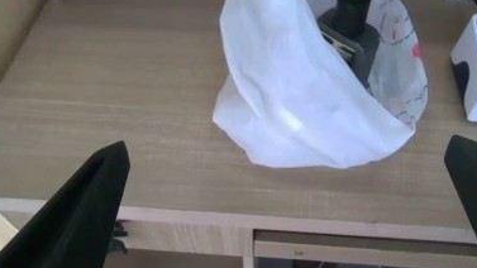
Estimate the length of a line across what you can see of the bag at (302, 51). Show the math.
True size ≈ 21.5 cm
Edges: (224, 51), (419, 51)
Apparent size = 419 - 224 = 195 px
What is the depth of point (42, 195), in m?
0.412
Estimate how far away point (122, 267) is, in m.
0.863
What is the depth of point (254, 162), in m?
0.421
